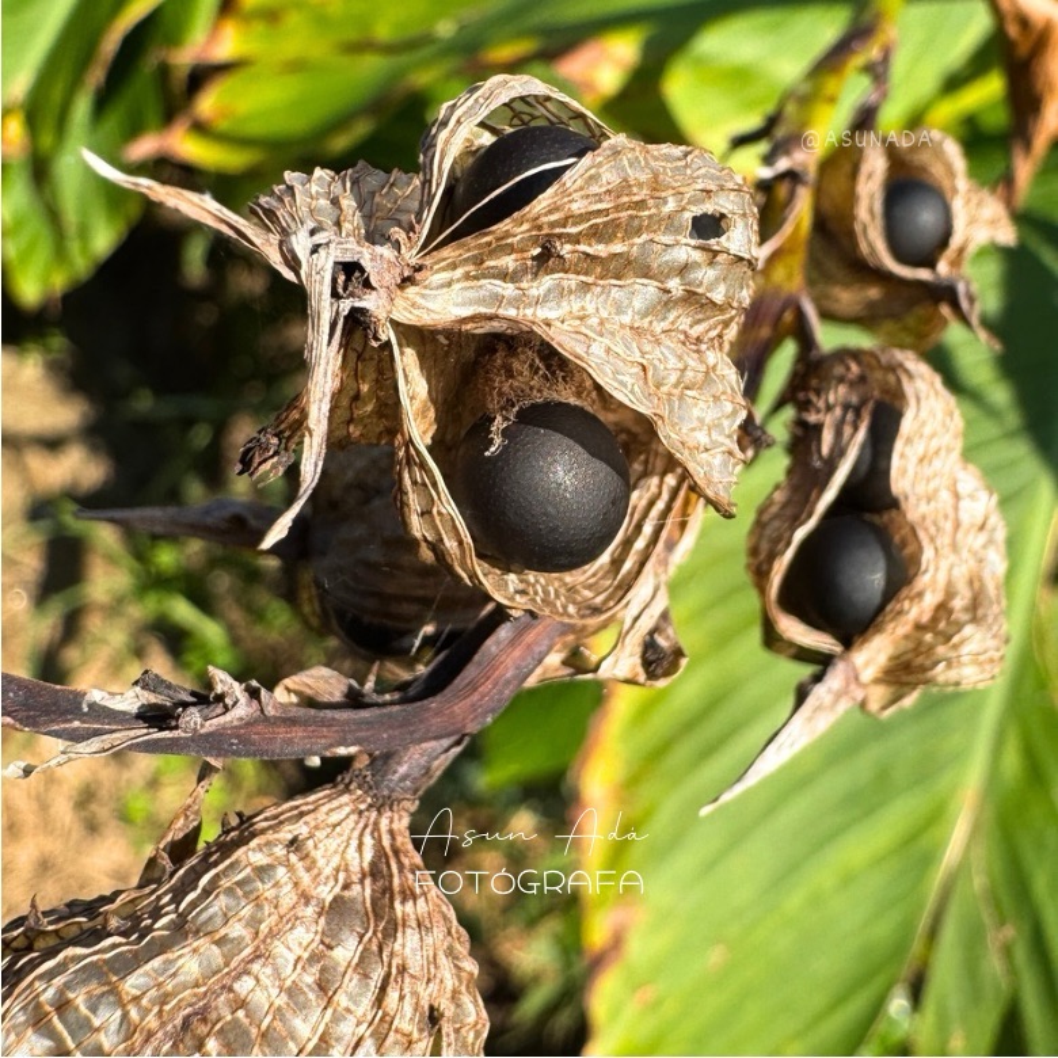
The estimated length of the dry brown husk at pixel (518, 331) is 2.5 cm.
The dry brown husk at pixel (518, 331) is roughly 1.7 cm across.
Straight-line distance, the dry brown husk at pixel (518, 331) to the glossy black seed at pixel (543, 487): 0.6 cm.
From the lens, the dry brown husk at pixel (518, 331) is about 6.2 cm away.
